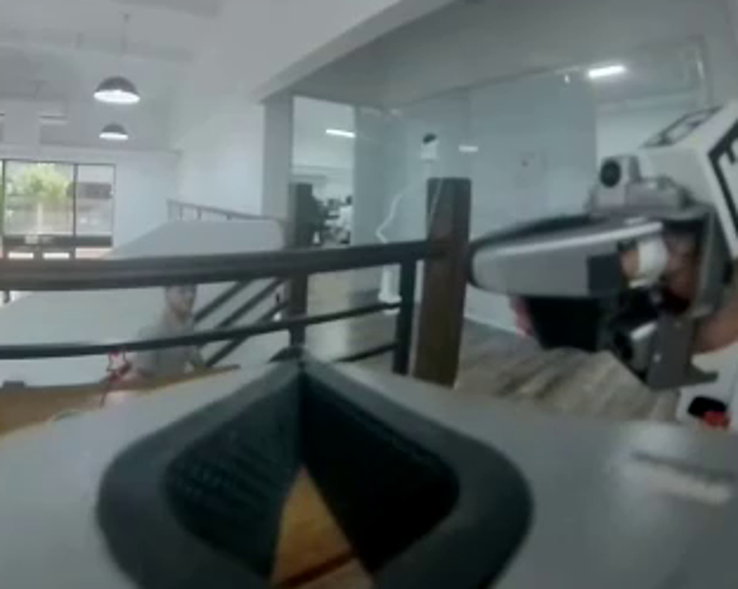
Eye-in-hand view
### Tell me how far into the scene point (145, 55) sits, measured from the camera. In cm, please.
Approx. 385.3 cm

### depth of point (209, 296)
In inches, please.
Approx. 96.2 in

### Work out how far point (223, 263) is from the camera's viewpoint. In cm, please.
Approx. 97.5 cm

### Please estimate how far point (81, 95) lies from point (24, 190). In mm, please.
Approx. 2108 mm

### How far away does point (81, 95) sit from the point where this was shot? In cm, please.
Approx. 441.1 cm

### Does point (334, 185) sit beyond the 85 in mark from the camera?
Yes

